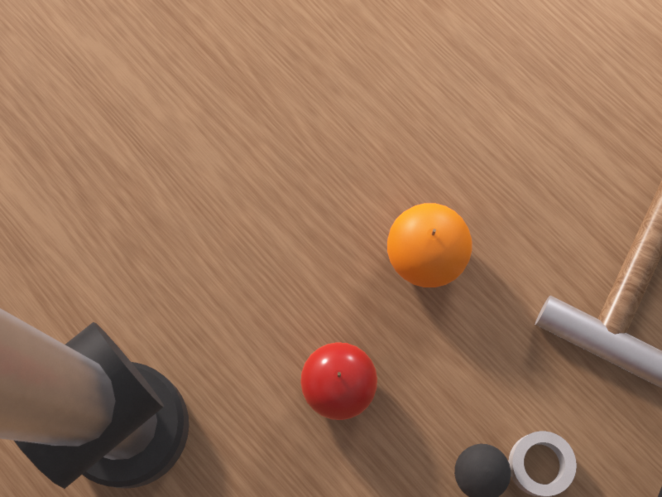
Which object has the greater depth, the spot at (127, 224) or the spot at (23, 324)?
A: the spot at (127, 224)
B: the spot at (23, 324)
A
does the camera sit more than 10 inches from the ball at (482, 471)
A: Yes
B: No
A
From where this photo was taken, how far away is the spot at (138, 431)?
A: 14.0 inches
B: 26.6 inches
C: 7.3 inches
B
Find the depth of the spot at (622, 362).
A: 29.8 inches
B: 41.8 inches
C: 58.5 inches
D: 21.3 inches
A
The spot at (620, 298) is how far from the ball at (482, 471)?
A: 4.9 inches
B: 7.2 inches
B
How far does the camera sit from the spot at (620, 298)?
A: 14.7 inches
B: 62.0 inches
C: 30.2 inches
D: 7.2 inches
C
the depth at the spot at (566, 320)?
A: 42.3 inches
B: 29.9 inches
B
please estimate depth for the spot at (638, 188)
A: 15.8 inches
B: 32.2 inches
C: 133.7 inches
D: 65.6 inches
B
